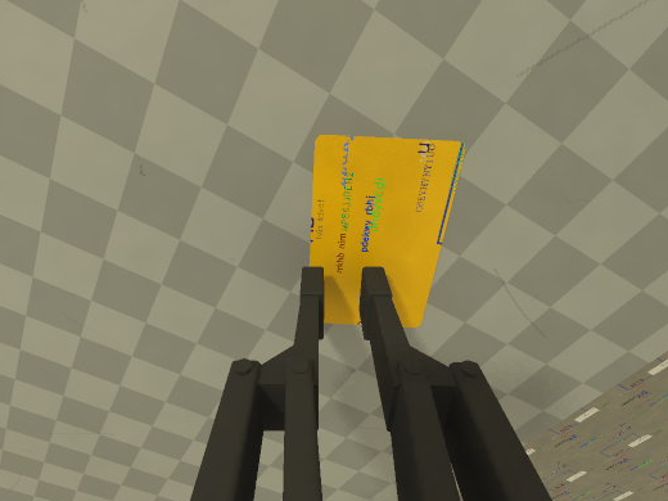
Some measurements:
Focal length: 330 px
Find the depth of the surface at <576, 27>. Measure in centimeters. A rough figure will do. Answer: The depth is 10 cm.
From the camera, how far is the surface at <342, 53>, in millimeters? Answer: 105 mm.
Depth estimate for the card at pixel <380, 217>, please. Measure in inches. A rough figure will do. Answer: Depth: 5 in.
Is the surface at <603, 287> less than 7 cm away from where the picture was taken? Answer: no
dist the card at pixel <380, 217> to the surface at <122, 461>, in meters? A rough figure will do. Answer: About 0.24 m.
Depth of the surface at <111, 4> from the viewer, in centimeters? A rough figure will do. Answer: 10 cm.
